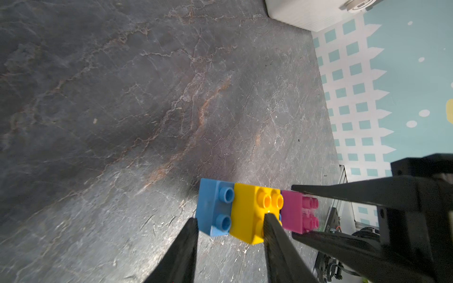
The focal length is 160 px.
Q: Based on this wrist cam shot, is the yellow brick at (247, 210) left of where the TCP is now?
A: No.
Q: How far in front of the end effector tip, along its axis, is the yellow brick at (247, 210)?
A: 0.007 m forward.
